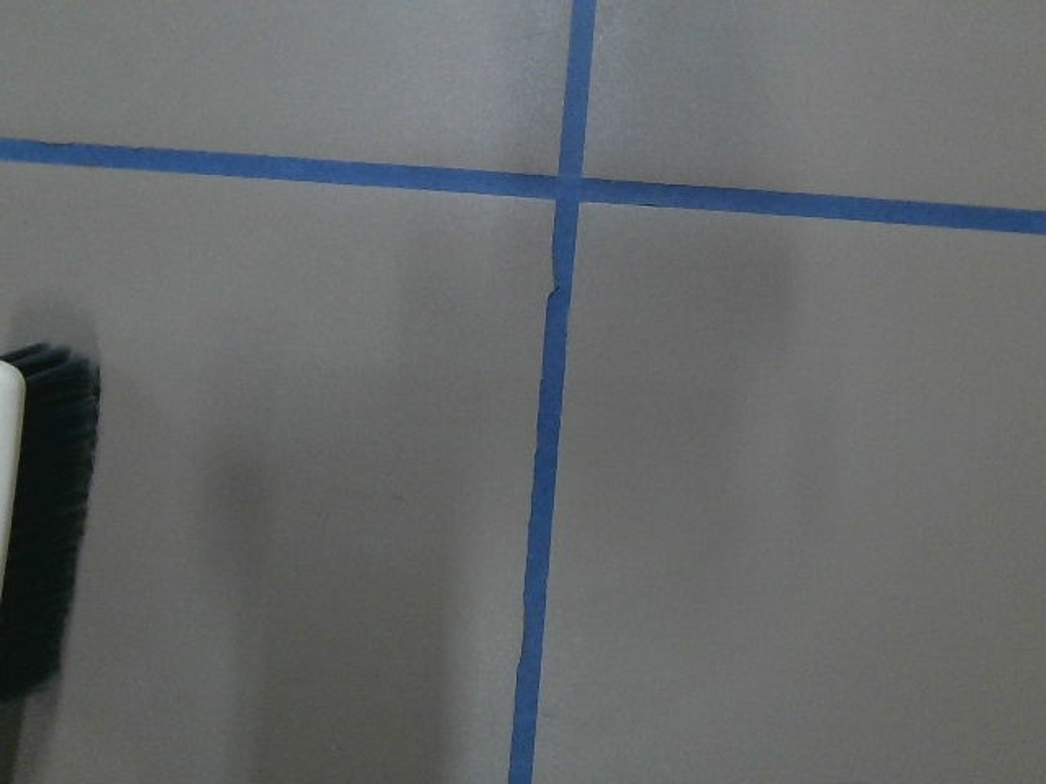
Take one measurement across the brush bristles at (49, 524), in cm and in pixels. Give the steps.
Real size ≈ 14.3 cm
Opposite edges: (49, 347), (49, 675)
Size in the image = 675 − 347 = 328 px
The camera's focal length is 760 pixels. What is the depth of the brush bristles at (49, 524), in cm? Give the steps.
Depth = focal length × real size / size in the image = 760 × 14.3 / 328 = 33.1 cm
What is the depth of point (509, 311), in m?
0.33
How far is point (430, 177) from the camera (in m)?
0.33
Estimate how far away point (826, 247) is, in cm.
32.1
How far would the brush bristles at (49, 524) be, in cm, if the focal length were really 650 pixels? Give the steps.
Depth = focal length × real size / size in the image = 650 × 14.3 / 328 = 28.3 cm
